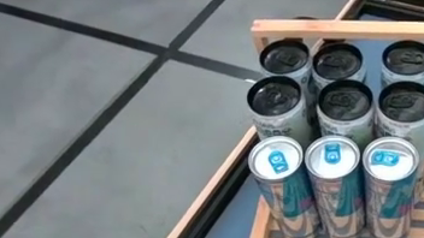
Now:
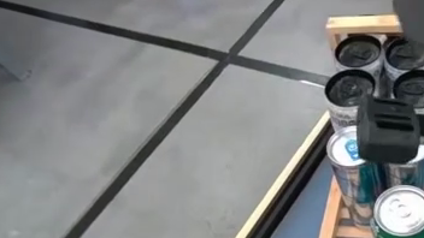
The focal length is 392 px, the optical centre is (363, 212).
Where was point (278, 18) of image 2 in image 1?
[222, 13]
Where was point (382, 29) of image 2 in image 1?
[311, 34]
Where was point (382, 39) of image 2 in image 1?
[311, 45]
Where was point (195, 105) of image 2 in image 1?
[130, 101]
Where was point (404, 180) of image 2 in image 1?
[331, 195]
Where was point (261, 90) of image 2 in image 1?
[204, 88]
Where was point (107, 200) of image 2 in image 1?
[27, 203]
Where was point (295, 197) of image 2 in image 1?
[223, 208]
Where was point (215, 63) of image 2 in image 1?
[153, 57]
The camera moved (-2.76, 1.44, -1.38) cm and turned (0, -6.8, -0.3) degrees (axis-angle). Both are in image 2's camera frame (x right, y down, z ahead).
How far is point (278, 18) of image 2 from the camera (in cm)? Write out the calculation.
Match in image 1: (222, 13)
Lens distortion: small
With the camera's turn undone = (222, 13) rotated by (0, 6.8, 0.3) degrees = (274, 19)
Parallax in x = 274 − 278 = -4 px, too small to triangulate
Estimated depth ≈ 226.7 cm
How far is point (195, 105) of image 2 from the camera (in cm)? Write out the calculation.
Match in image 1: (130, 101)
Lens distortion: small
With the camera's turn undone = (130, 101) rotated by (0, 6.8, 0.3) degrees = (190, 107)
Parallax in x = 190 − 195 = -5 px, too small to triangulate
Estimated depth ≈ 198.7 cm
